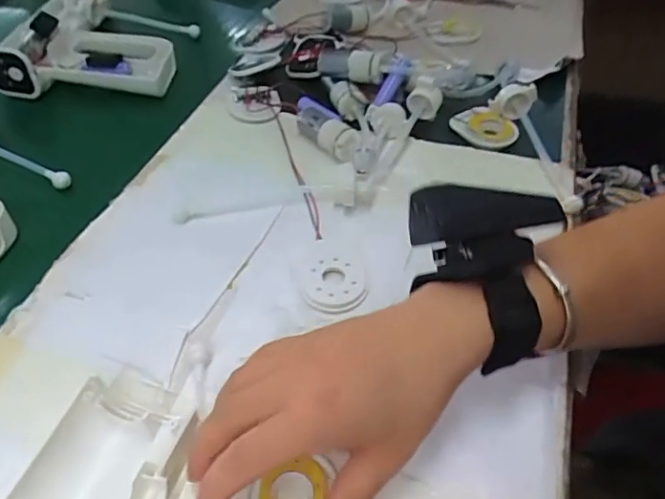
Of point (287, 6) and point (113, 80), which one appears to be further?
point (287, 6)

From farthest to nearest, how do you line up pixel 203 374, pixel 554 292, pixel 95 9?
1. pixel 95 9
2. pixel 203 374
3. pixel 554 292

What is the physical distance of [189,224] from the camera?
0.396 metres

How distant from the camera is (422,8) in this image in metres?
0.656

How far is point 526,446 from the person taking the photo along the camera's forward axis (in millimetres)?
288

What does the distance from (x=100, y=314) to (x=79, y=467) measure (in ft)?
0.340

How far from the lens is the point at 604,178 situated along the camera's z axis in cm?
75.4

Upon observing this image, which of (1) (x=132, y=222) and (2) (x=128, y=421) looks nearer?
(2) (x=128, y=421)

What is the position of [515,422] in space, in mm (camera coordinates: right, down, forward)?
(102, 96, 297)

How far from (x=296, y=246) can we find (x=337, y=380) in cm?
16.4

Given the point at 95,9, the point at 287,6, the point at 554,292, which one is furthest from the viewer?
the point at 287,6

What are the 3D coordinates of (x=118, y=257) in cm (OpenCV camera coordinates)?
(-14.7, 0.6, 36.7)

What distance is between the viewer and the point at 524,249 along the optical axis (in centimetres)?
25.4

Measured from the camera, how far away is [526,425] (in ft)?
0.967

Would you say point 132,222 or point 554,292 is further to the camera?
point 132,222

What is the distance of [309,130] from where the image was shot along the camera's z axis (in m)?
0.462

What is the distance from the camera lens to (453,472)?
0.913 ft

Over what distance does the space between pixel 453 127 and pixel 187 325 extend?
0.294m

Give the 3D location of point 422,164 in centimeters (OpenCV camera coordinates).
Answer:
(7.7, -7.2, 45.3)

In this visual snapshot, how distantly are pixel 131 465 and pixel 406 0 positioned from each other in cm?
59.2

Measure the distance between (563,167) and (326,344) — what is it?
30.6 cm

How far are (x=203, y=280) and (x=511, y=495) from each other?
0.743 feet

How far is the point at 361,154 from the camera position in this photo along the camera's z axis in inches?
16.14
